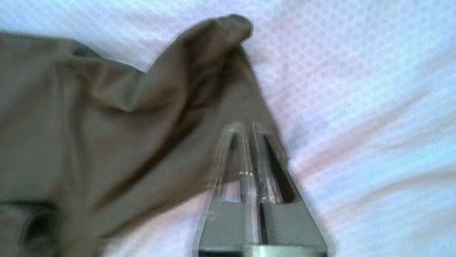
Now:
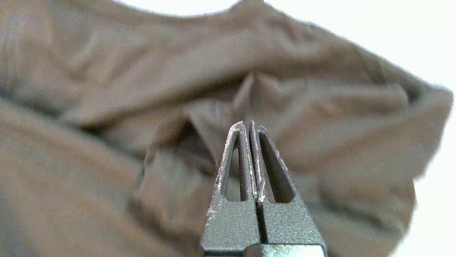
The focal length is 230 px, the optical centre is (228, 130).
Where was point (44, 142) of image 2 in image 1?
out of view
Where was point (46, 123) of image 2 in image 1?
out of view
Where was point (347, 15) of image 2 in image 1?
out of view
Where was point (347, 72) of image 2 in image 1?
out of view
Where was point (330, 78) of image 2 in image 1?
out of view
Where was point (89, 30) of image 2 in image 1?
out of view
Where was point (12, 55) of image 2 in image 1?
out of view
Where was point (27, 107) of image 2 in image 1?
out of view
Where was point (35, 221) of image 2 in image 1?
out of view
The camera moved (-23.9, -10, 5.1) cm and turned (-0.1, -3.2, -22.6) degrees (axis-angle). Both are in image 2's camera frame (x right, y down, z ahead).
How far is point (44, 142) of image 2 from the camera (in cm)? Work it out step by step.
Same point in image 1: out of view, so can't triangulate
Depth by eye ≈ 20.6 cm
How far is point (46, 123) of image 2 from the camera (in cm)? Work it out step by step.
Same point in image 1: out of view, so can't triangulate
Depth by eye ≈ 19.7 cm
